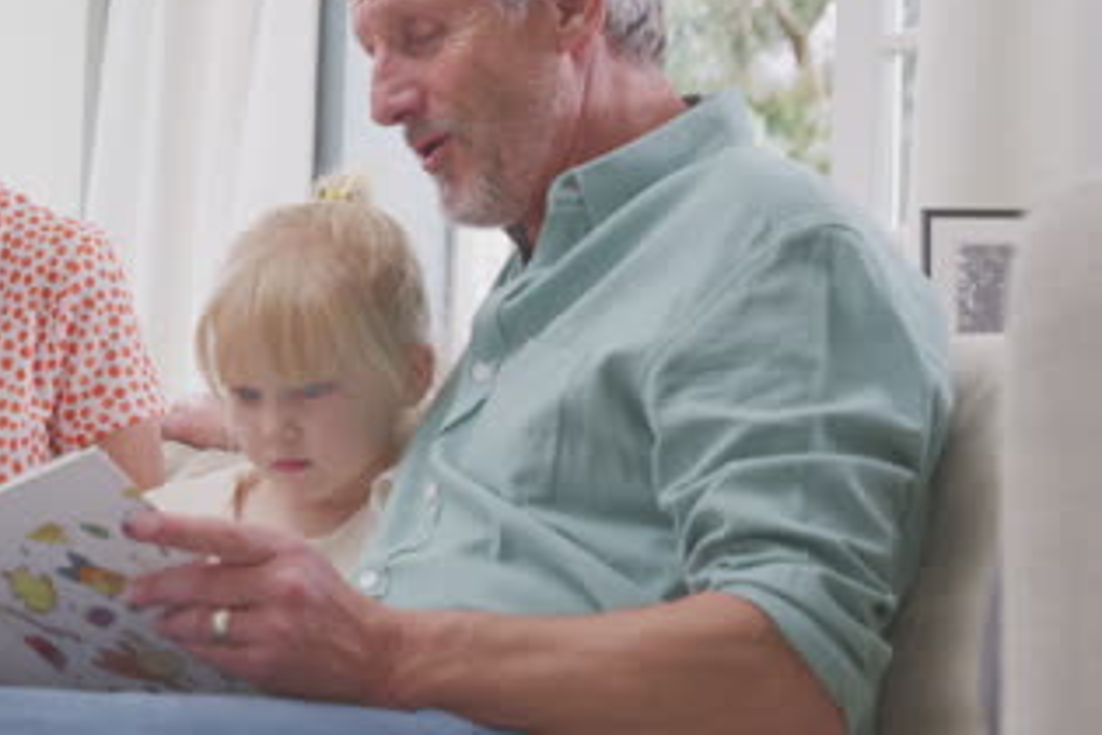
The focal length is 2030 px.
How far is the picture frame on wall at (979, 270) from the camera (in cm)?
242.4
